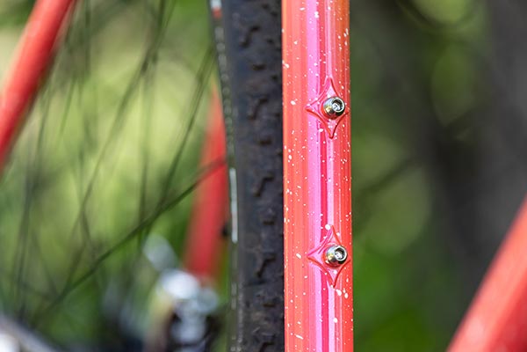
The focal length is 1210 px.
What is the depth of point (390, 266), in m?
0.77
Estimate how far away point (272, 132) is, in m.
0.51
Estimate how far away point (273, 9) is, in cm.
51.7
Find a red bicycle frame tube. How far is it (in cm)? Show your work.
Pixel: (210, 202)
Edge pixels: (203, 278), (217, 93)
Size in the image = √((217 − 203)² + (278 − 93)²) = 186 px
True size ≈ 11.0 cm
Depth = focal length × true size ÷ size in the image = 1210 × 11.0 ÷ 186 = 71.6 cm
